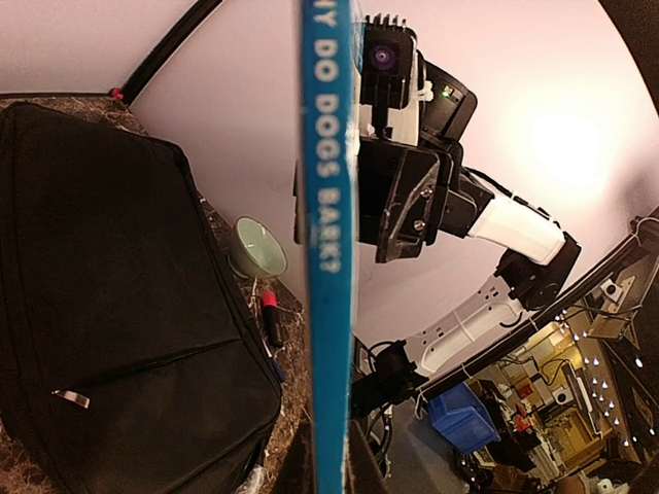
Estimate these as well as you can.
**Question:** Give the 3D distance separating the spot at pixel (488, 104) and the spot at pixel (380, 78).
**Answer:** 53.4 centimetres

**Question:** From this vantage point, how far off is the spot at pixel (212, 60)?
**Answer:** 64.0 centimetres

**Question:** Can you tell me whether the spot at pixel (378, 38) or the spot at pixel (488, 104) is closer to the camera?
**Answer:** The spot at pixel (378, 38)

**Question:** farther from camera: the spot at pixel (160, 297) or the spot at pixel (390, 28)?
**Answer:** The spot at pixel (160, 297)

**Question:** What distance is the spot at pixel (295, 377) from the camera at?
**Answer:** 53.0 centimetres

**Question:** Please tell me the depth of the spot at pixel (380, 78) as seen from the camera.
**Answer:** 18.6 centimetres

**Question:** How far off is the spot at pixel (212, 60) from the spot at pixel (160, 297)?
**Answer:** 54.3 centimetres

